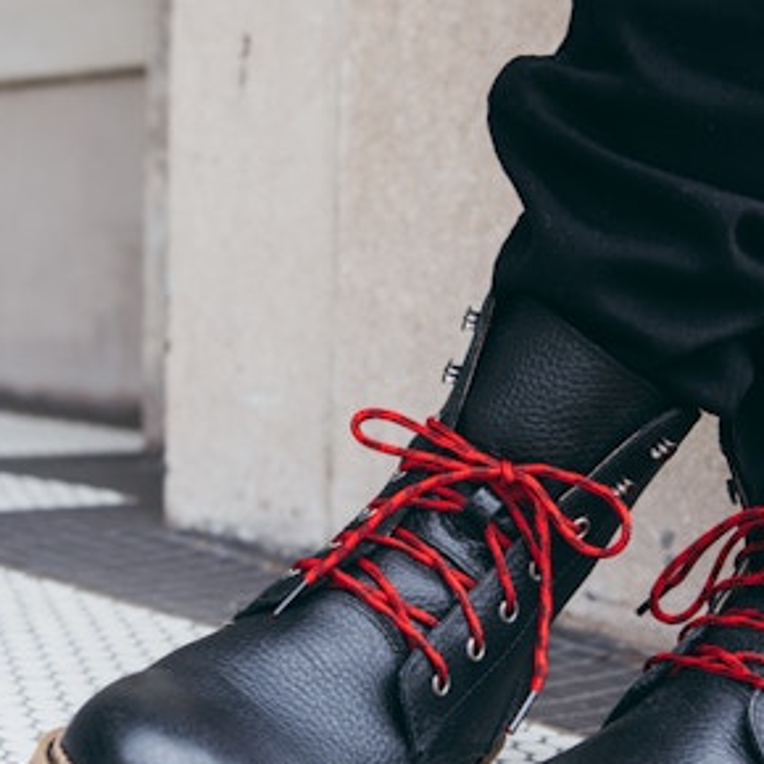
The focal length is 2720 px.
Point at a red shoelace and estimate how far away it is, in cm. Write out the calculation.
Pixel: (449, 496)
Opposite edges: (296, 565), (630, 525)
Size in pixels = √((630 - 296)² + (565 - 525)²) = 336 px
True size ≈ 15.5 cm
Depth = focal length × true size / size in pixels = 2720 × 15.5 / 336 = 125.5 cm
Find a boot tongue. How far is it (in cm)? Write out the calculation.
Pixel: (546, 391)
Opposite edges: (464, 364), (644, 422)
Size in pixels = √((644 - 464)² + (422 - 364)²) = 189 px
True size ≈ 8.7 cm
Depth = focal length × true size / size in pixels = 2720 × 8.7 / 189 = 125.2 cm
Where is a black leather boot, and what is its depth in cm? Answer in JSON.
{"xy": [367, 649], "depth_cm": 122.6}
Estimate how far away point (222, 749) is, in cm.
117.1
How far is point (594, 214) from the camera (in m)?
1.240
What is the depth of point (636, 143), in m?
1.237
